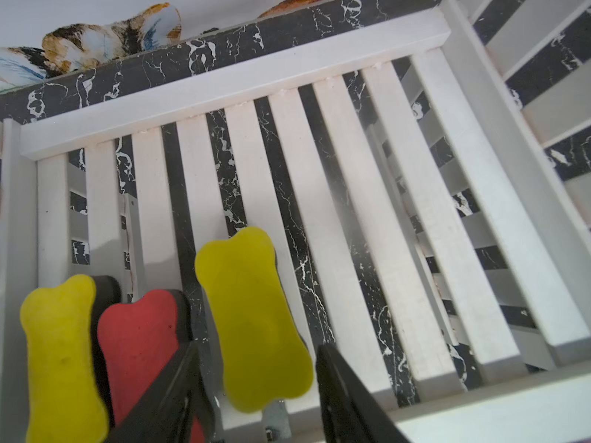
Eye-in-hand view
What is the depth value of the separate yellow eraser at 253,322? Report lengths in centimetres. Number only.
10.8
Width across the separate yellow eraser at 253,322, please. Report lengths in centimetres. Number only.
3.3
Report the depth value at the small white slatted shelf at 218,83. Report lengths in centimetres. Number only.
15.3
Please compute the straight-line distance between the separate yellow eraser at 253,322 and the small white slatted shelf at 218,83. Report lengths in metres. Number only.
0.130
